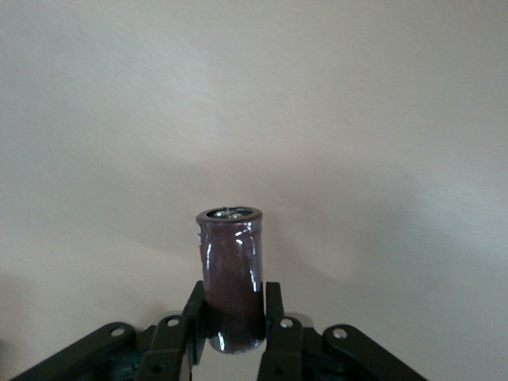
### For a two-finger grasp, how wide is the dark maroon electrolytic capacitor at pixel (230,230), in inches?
1.0 in

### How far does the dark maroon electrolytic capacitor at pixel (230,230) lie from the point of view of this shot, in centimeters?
12.8 cm

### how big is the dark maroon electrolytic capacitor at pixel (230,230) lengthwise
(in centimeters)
6.4 cm

